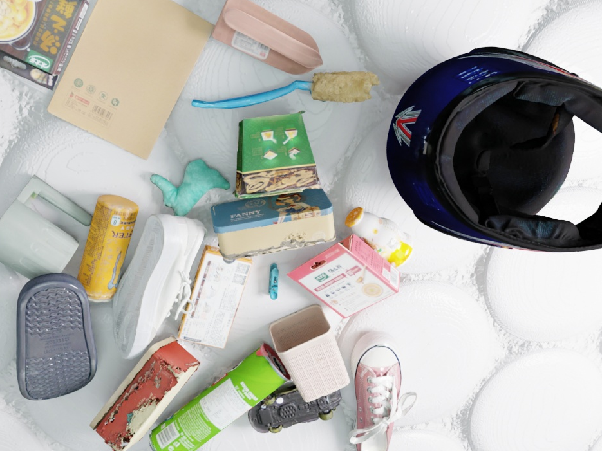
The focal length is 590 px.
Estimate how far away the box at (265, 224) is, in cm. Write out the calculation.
Endpoints: (214, 231), (332, 209)
Actual size ≈ 17.2 cm
Size in pixels = √((332 - 214)² + (231 - 209)²) = 120 px
Distance from the camera = focal length × actual size / size in pixels = 590 × 17.2 / 120 = 84.6 cm
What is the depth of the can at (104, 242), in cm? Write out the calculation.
Endpoints: (119, 196), (90, 300)
Actual size ≈ 15.3 cm
Size in pixels = √((119 - 90)² + (300 - 196)²) = 108 px
Distance from the camera = focal length × actual size / size in pixels = 590 × 15.3 / 108 = 83.6 cm
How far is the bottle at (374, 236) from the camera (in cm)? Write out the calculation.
Endpoints: (350, 211), (408, 257)
Actual size ≈ 11.2 cm
Size in pixels = √((408 - 350)² + (257 - 211)²) = 74 px
Distance from the camera = focal length × actual size / size in pixels = 590 × 11.2 / 74 = 89.3 cm
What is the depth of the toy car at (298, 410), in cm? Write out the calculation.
Endpoints: (248, 417), (341, 394)
Actual size ≈ 15.7 cm
Size in pixels = √((341 - 248)² + (417 - 394)²) = 96 px
Distance from the camera = focal length × actual size / size in pixels = 590 × 15.7 / 96 = 96.5 cm
